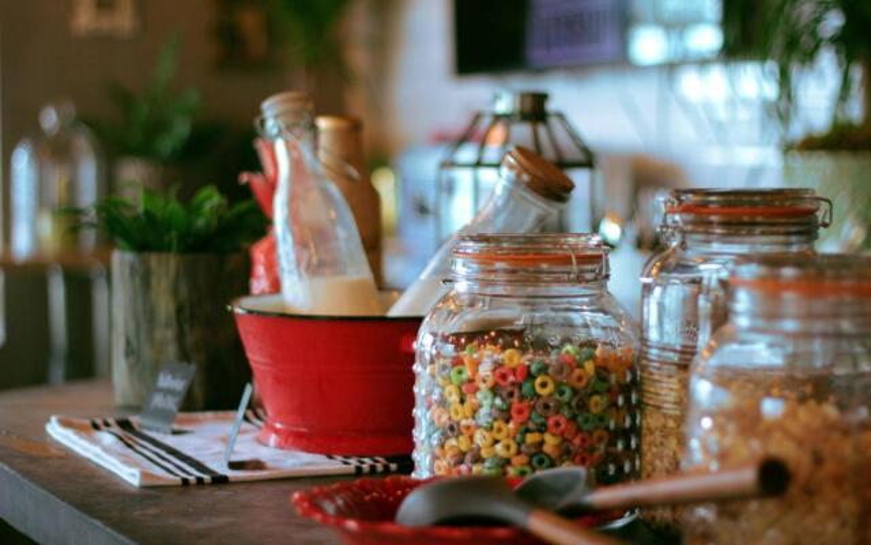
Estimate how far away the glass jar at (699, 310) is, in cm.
90.1
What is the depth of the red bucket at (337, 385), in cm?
119.2
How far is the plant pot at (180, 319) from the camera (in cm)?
146.9
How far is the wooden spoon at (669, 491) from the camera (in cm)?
70.9
